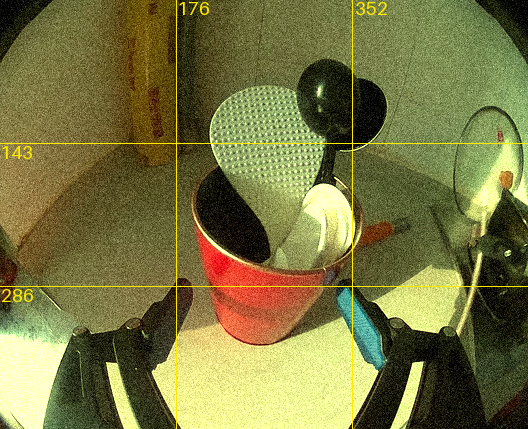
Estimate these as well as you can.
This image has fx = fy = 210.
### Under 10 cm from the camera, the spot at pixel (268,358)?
No

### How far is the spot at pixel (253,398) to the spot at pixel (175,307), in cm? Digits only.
15.6

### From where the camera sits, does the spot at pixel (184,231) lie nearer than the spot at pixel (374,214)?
Yes

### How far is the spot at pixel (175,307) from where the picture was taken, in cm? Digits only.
8.6

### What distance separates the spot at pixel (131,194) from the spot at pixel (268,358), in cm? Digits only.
35.5

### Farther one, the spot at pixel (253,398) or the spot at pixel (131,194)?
spot at pixel (131,194)

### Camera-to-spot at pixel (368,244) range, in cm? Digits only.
31.0

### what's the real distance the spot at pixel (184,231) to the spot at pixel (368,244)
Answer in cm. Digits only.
29.3

